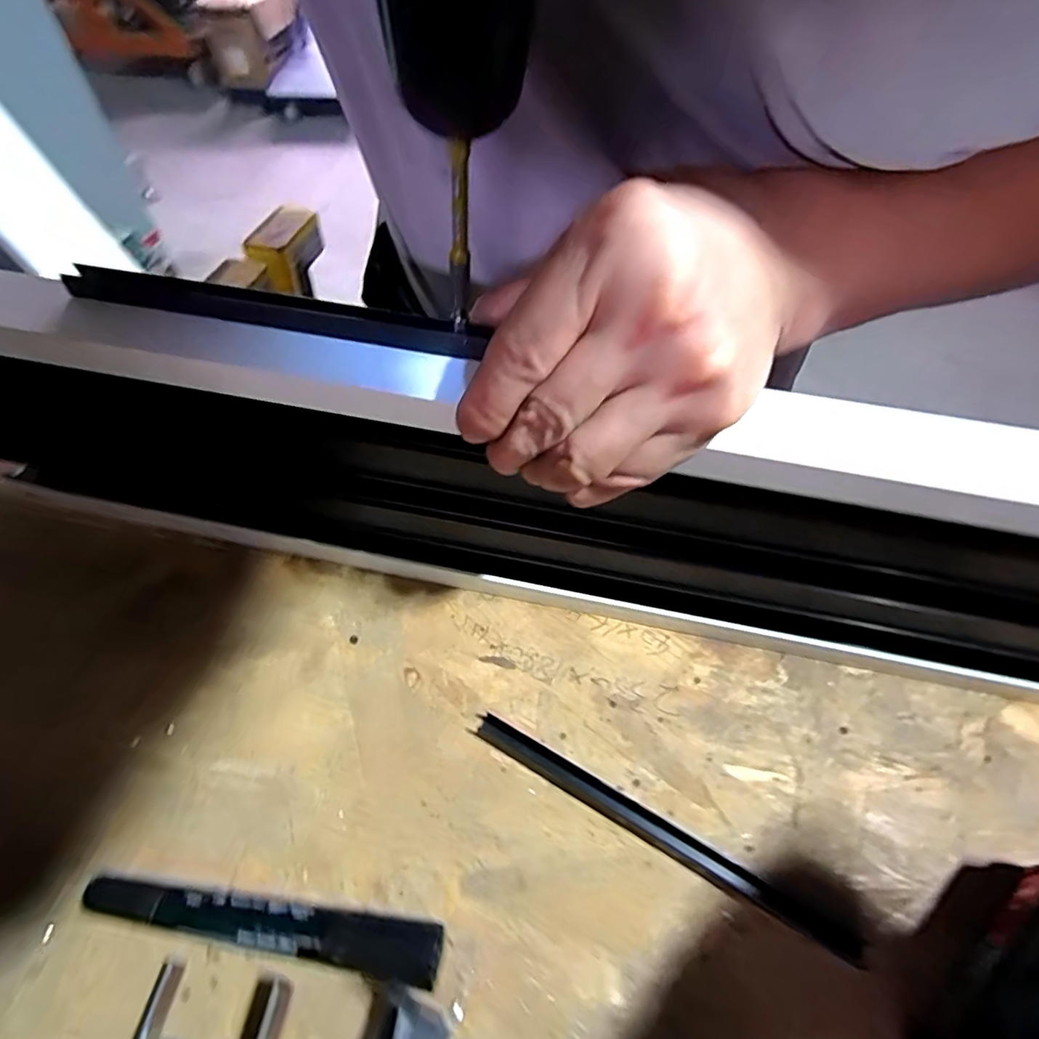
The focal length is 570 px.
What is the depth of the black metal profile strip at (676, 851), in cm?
24.6
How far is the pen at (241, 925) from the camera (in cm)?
22.1
